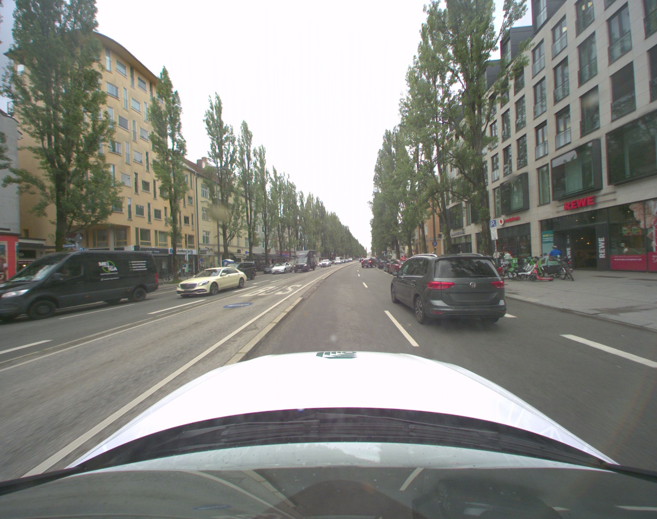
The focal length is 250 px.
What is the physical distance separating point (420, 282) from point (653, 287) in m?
10.3

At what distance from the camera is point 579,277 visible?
1293cm

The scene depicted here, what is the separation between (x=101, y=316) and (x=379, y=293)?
10.7m

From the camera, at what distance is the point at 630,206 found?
1407cm

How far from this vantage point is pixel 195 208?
1478 inches

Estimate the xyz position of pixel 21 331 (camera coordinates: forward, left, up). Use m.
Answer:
(7.08, 8.99, -2.08)

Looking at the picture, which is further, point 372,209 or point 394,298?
point 372,209

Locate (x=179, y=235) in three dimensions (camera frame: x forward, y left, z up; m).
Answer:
(25.63, 16.01, 2.32)

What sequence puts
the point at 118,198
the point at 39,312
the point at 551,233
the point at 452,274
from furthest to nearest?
the point at 551,233 → the point at 118,198 → the point at 39,312 → the point at 452,274

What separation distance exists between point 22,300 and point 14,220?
79.7ft

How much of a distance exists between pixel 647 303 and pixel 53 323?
1777 cm

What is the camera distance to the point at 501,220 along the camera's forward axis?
24.9m

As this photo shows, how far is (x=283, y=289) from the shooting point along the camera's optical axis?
13.5 metres

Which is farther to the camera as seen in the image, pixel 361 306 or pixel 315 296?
pixel 315 296

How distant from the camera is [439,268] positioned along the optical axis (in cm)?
509

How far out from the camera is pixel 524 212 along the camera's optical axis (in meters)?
22.0

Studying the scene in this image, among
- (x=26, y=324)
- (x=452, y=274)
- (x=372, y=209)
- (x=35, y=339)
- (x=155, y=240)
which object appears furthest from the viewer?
(x=372, y=209)

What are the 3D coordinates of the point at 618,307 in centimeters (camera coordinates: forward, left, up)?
(643, -746, -129)

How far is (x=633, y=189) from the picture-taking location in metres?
13.8

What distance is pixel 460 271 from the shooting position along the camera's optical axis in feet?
15.8

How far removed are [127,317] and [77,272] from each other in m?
4.71

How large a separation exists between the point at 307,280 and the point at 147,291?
9457 mm

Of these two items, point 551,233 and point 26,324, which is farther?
point 551,233
